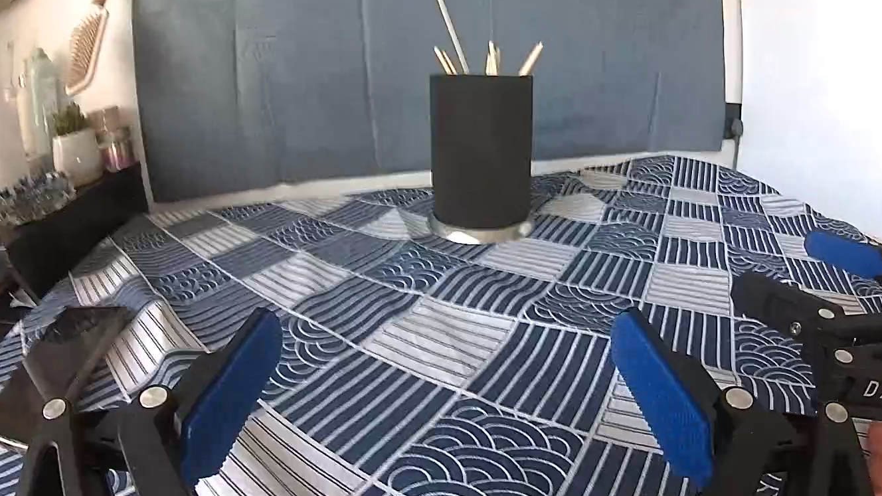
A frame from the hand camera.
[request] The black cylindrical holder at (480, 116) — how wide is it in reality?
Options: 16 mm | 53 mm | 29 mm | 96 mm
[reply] 96 mm
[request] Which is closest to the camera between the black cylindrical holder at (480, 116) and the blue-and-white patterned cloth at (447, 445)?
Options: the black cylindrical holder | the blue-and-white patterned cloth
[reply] the blue-and-white patterned cloth
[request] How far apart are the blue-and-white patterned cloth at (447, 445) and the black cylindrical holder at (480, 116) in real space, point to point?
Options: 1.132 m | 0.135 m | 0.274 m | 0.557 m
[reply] 0.274 m
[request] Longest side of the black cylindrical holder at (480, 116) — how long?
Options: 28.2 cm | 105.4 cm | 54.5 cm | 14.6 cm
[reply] 14.6 cm
